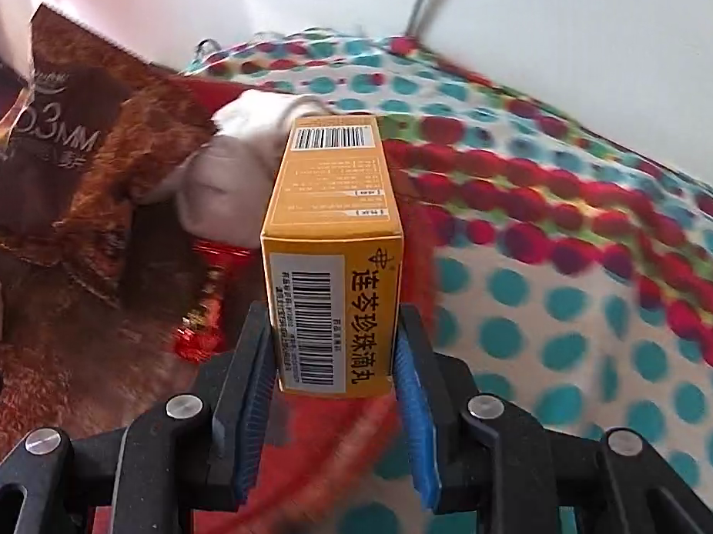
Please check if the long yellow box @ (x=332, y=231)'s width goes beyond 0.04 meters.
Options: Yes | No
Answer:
No
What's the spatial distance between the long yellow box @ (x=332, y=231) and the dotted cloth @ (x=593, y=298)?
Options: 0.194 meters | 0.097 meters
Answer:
0.194 meters
